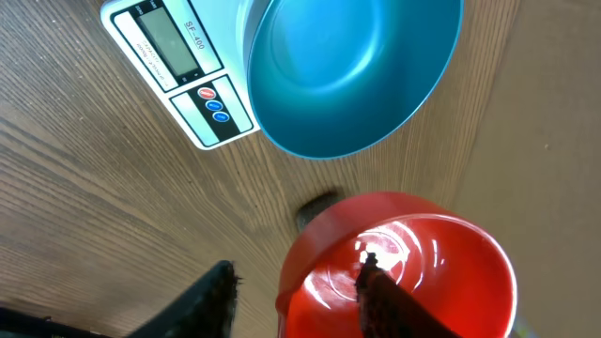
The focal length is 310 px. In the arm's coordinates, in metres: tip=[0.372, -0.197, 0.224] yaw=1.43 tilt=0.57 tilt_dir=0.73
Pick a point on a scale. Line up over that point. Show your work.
Scale: at (182, 38)
Spot straight below the gripper: (177, 29)
Error right in the picture ≈ 0.003 m
Error up in the picture ≈ -0.008 m
Picture right, in the arm's axes = (cos(yaw), sin(yaw)) = (cos(1.43), sin(1.43)) = (0.140, 0.990)
Picture up, in the arm's axes = (-sin(yaw), cos(yaw)) = (-0.990, 0.140)
Move = error right × picture right + error up × picture up = 0.003 × (0.140, 0.990) + (-0.008) × (-0.990, 0.140) = (0.008, 0.002) m
Target = tip + move = (0.372, -0.197) + (0.008, 0.002) = (0.380, -0.195) m
Length of the move = √(0.008² + 0.002²) = 0.008 m
Lined up already (within 0.02 m)? 0.008 < 0.02, so yes
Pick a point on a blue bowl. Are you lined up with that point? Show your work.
Blue bowl: at (351, 55)
Spot straight below the gripper: (177, 29)
Error right in the picture ≈ 0.143 m
Error up in the picture ≈ -0.039 m
Picture right, in the arm's axes = (cos(yaw), sin(yaw)) = (cos(1.43), sin(1.43)) = (0.140, 0.990)
Picture up, in the arm's axes = (-sin(yaw), cos(yaw)) = (-0.990, 0.140)
Move = error right × picture right + error up × picture up = 0.143 × (0.140, 0.990) + (-0.039) × (-0.990, 0.140) = (0.059, 0.136) m
Target = tip + move = (0.372, -0.197) + (0.059, 0.136) = (0.431, -0.061) m
Length of the move = √(0.059² + 0.136²) = 0.148 m
Lined up (within 0.02 m)? 0.148 ≥ 0.02, so no
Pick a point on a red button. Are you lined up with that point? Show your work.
Red button: at (208, 93)
Spot straight below the gripper: (177, 29)
Error right in the picture ≈ 0.011 m
Error up in the picture ≈ -0.058 m
Picture right, in the arm's axes = (cos(yaw), sin(yaw)) = (cos(1.43), sin(1.43)) = (0.140, 0.990)
Picture up, in the arm's axes = (-sin(yaw), cos(yaw)) = (-0.990, 0.140)
Move = error right × picture right + error up × picture up = 0.011 × (0.140, 0.990) + (-0.058) × (-0.990, 0.140) = (0.059, 0.003) m
Target = tip + move = (0.372, -0.197) + (0.059, 0.003) = (0.431, -0.194) m
Length of the move = √(0.059² + 0.003²) = 0.059 m
Lined up (within 0.02 m)? 0.059 ≥ 0.02, so no
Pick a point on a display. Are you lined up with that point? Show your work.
Display: at (155, 22)
Spot straight below the gripper: (177, 29)
Error right in the picture ≈ -0.013 m
Error up in the picture ≈ 0.006 m
Picture right, in the arm's axes = (cos(yaw), sin(yaw)) = (cos(1.43), sin(1.43)) = (0.140, 0.990)
Picture up, in the arm's axes = (-sin(yaw), cos(yaw)) = (-0.990, 0.140)
Move = error right × picture right + error up × picture up = -0.013 × (0.140, 0.990) + 0.006 × (-0.990, 0.140) = (-0.008, -0.012) m
Target = tip + move = (0.372, -0.197) + (-0.008, -0.012) = (0.364, -0.209) m
Length of the move = √((-0.008)² + (-0.012)²) = 0.014 m
Lined up (within 0.02 m)? 0.014 < 0.02, so yes
